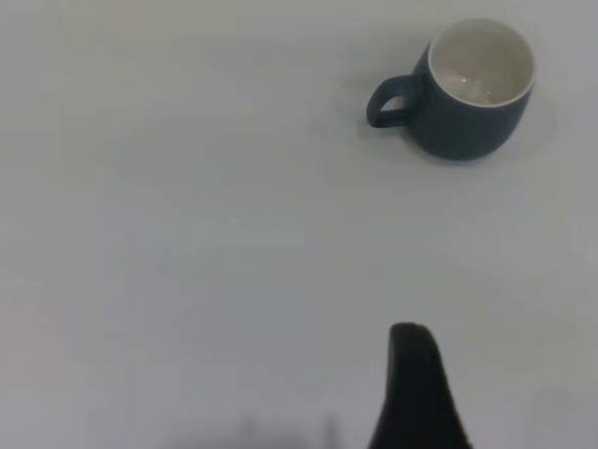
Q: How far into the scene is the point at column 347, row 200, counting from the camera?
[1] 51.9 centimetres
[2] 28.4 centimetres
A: [1]
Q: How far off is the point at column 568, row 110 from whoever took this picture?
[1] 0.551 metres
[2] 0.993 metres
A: [1]
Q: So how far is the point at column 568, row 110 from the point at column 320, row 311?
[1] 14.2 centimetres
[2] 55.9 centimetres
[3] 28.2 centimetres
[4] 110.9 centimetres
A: [3]
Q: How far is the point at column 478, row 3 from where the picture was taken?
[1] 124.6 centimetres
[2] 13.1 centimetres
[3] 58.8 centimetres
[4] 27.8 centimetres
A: [3]
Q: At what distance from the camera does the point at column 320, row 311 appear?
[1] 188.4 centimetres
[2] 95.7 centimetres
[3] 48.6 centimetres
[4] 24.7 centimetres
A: [3]
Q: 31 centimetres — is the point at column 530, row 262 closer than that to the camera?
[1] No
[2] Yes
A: [1]
